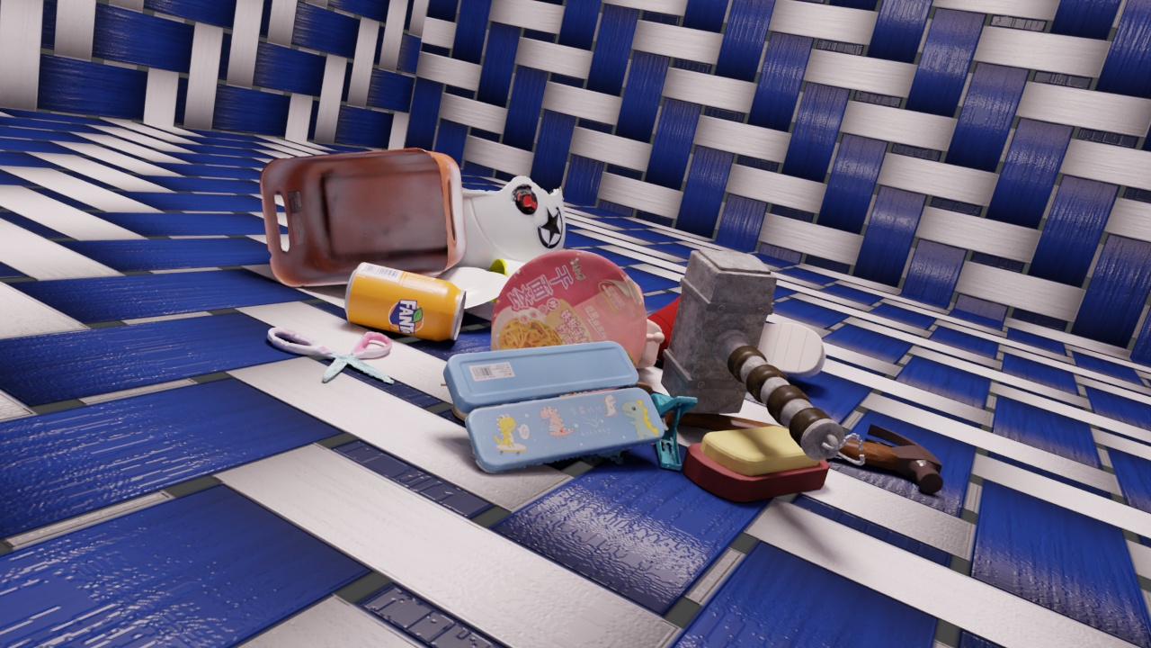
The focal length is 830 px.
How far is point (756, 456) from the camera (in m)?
0.831
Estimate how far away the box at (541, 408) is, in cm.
80.2
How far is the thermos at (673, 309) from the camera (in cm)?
121.8
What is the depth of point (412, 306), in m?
1.019
